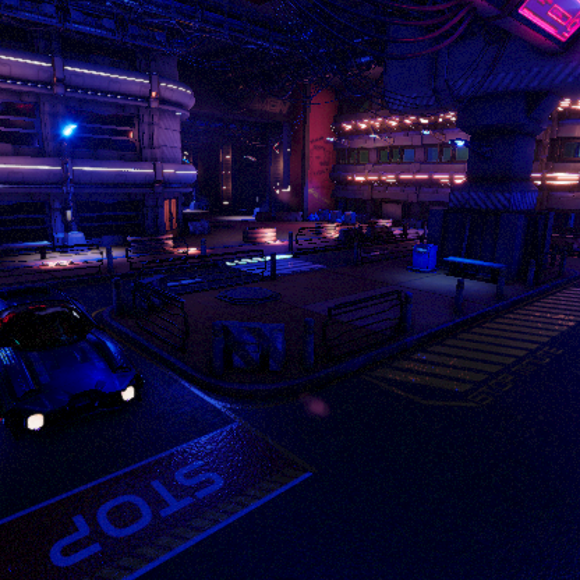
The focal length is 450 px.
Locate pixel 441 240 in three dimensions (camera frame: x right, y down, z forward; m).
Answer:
(6.90, -2.26, 20.16)

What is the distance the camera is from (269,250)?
2512cm

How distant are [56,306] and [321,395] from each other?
17.3 ft

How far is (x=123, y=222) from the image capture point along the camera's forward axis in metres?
26.1

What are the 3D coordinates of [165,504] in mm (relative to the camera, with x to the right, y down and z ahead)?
(-1580, 2717, 5726)

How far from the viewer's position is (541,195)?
31.0 m

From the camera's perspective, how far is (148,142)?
25.9 metres

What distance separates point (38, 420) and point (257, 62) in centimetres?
2953

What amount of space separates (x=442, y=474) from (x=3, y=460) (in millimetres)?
6326

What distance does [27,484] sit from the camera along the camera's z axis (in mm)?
6068

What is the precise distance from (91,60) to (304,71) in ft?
41.4

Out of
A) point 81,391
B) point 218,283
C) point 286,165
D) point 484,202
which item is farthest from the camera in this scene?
point 286,165

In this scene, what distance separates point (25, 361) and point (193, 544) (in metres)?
3.98

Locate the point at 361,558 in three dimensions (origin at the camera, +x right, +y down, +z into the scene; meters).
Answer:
(0.79, 2.95, 4.92)

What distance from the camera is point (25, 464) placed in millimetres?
6474

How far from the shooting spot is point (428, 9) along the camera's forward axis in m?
10.2

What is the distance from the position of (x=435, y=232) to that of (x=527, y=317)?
24.1ft

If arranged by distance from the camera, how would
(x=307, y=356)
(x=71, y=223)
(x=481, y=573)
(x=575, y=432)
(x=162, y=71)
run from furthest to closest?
(x=162, y=71)
(x=71, y=223)
(x=307, y=356)
(x=575, y=432)
(x=481, y=573)

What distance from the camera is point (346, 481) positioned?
6.17 metres

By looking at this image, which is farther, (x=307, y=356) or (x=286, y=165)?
(x=286, y=165)

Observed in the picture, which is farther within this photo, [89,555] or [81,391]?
[81,391]

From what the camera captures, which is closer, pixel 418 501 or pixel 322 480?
pixel 418 501

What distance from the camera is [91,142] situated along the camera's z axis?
24249 millimetres
